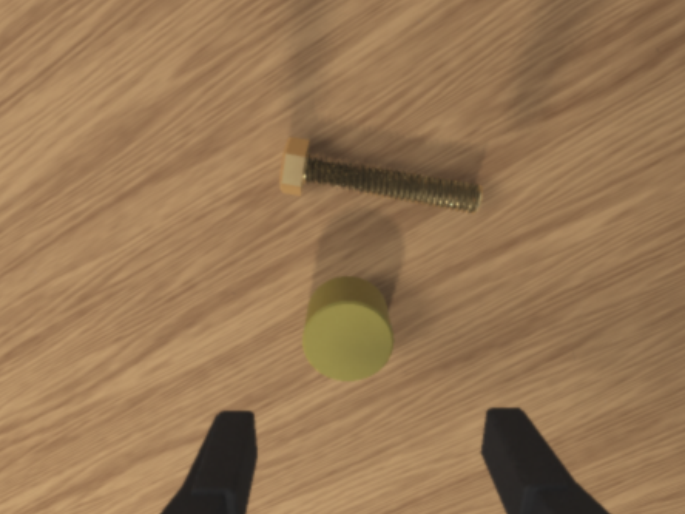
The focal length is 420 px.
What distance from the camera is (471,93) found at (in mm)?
161

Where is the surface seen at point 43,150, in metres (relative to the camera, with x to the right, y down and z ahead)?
(-0.121, -0.043, 0.167)

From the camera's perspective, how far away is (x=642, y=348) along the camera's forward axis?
19.7 centimetres

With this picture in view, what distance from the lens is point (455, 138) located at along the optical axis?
0.545 feet

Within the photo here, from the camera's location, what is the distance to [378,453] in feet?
0.714

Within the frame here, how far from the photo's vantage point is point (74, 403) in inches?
8.18

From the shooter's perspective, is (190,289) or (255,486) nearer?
(190,289)

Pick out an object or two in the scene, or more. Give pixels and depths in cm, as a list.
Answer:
- cylinder [347, 329]: 16.4 cm
- bolt [374, 181]: 15.7 cm

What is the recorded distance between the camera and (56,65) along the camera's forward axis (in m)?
0.157

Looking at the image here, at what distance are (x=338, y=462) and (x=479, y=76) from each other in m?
0.191

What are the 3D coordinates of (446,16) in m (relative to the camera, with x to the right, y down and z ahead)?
(0.038, -0.087, 0.152)

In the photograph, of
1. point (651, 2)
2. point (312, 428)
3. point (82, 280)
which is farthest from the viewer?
point (312, 428)

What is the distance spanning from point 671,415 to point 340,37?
0.231 m

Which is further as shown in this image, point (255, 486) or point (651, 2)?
point (255, 486)

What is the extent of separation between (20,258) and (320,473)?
0.575ft

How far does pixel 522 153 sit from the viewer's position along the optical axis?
0.552 feet

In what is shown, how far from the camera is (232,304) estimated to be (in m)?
0.190

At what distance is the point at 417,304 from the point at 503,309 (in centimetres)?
3.9
